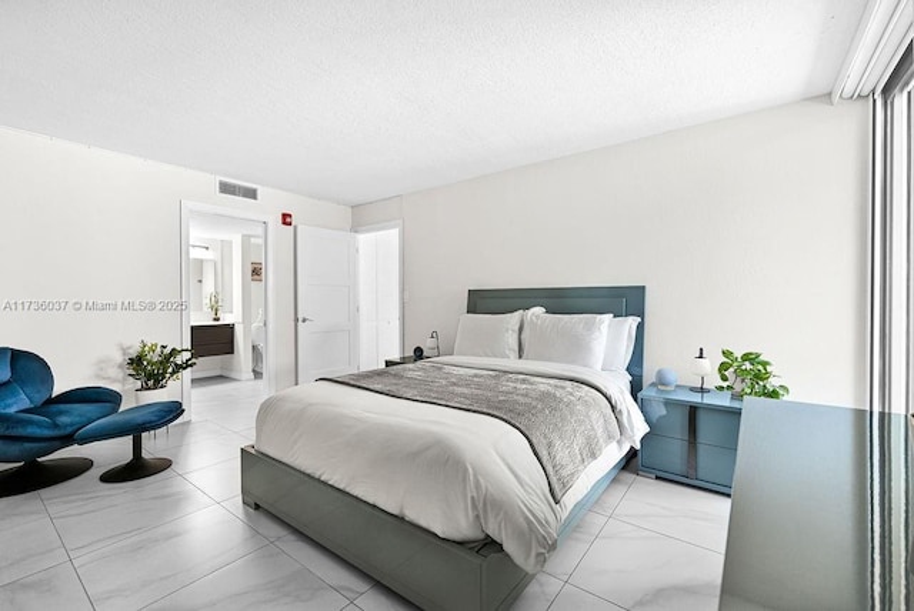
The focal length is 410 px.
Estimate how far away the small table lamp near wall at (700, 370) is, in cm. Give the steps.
Endpoints: (702, 347), (697, 392)
Real span ~ 29.8 cm
Span in the image = sqrt((702 - 697)**2 + (392 - 347)**2) = 45 px
Distance = focal length * real span / span in the image = 410 * 29.8 / 45 = 271.5 cm
